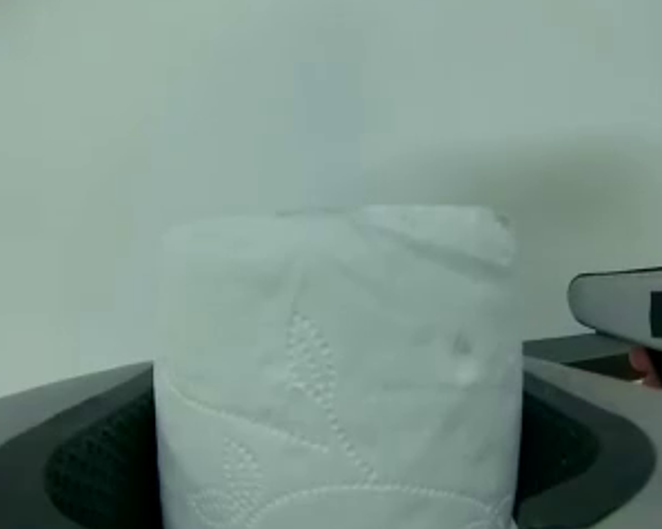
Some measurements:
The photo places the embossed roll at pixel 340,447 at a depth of 3.0 inches.
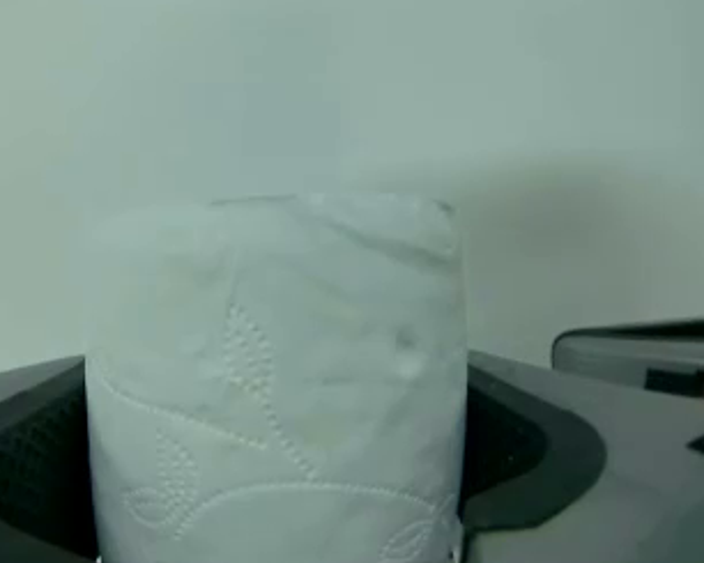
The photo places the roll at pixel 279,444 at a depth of 3.0 inches.
